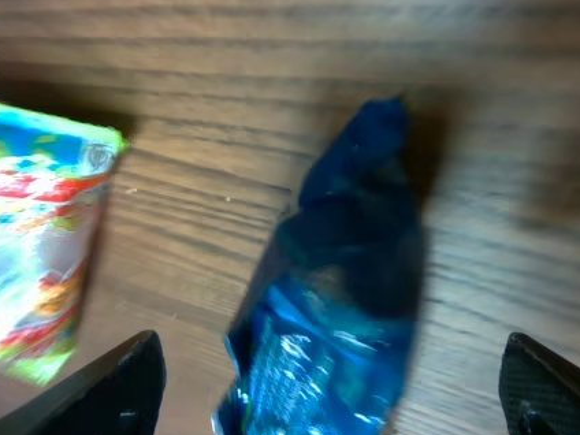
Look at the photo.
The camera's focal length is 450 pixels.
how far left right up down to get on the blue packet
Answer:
0.7 centimetres right; 2.5 centimetres up
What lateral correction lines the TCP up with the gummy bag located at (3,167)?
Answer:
9.6 centimetres left
